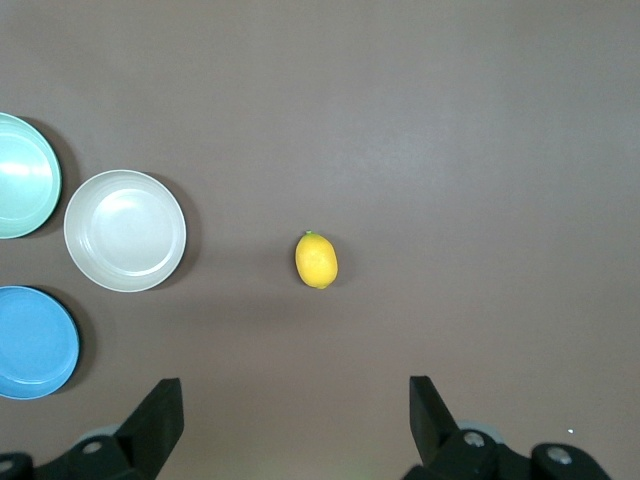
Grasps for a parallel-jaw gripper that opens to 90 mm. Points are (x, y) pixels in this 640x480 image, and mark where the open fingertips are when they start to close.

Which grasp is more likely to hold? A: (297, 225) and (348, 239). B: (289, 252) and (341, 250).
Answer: B

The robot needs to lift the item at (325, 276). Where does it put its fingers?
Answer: [[290, 260], [343, 259]]

